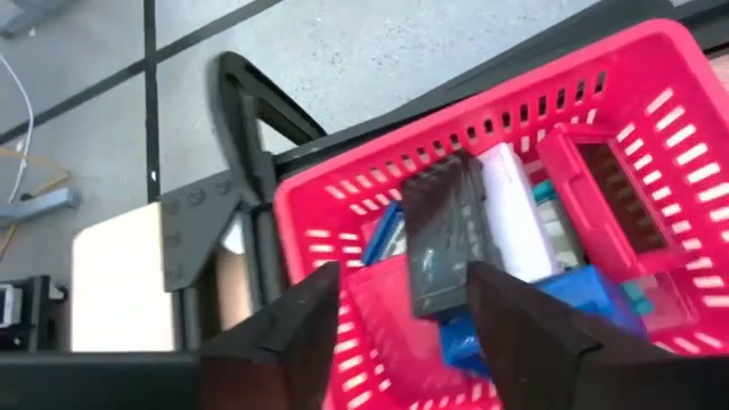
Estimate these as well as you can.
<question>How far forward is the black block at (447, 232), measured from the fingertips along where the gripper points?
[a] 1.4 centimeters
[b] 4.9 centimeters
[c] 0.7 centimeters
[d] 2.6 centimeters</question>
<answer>[d]</answer>
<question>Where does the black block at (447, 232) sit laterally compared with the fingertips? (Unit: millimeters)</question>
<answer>19 millimeters right</answer>
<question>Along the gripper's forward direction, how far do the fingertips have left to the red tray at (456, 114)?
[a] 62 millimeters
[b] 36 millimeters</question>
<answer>[b]</answer>
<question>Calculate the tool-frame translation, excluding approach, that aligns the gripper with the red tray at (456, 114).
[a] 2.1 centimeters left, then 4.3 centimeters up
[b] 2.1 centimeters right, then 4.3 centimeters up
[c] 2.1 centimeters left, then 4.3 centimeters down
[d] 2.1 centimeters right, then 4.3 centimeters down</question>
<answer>[b]</answer>
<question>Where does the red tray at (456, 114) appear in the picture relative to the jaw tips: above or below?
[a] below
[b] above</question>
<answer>[b]</answer>
